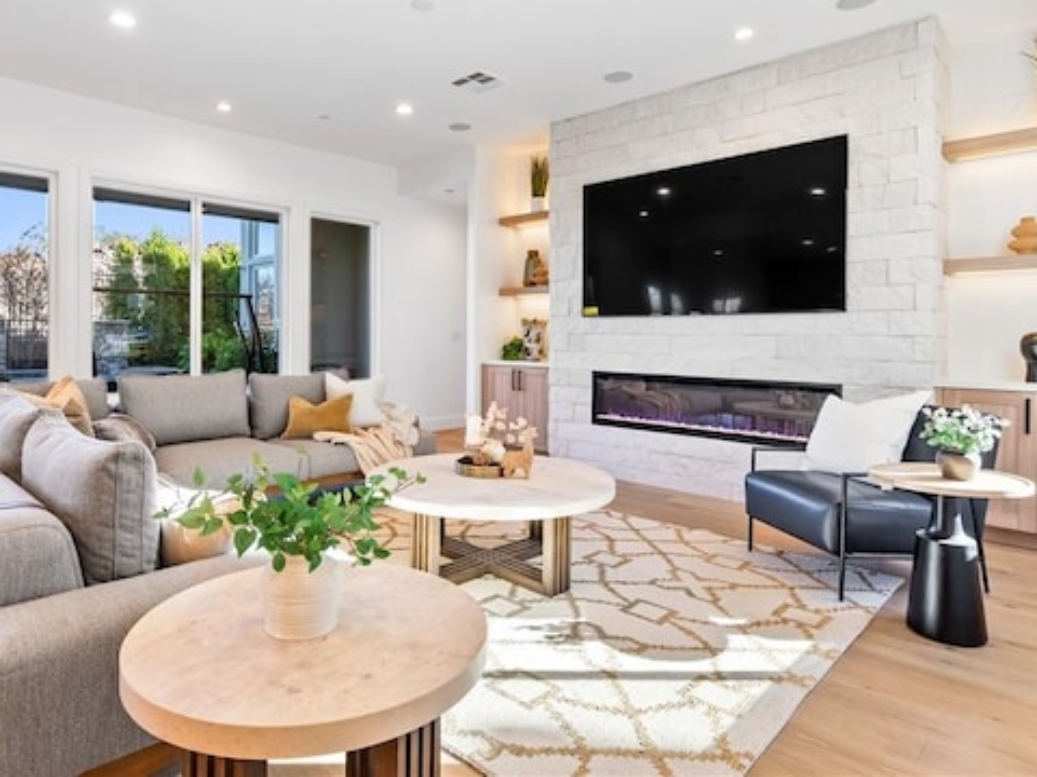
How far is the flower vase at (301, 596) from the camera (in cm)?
123.1
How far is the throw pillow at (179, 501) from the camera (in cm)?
167.3
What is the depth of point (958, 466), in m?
2.486
